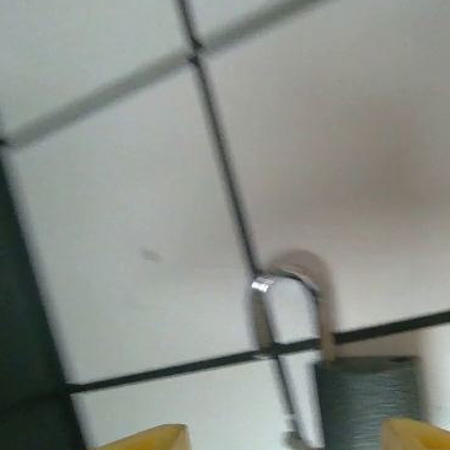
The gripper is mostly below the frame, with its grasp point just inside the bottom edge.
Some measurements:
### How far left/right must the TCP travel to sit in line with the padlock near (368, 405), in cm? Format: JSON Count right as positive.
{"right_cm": 2.4}

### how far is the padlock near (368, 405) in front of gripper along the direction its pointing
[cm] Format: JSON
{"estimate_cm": 3.6}

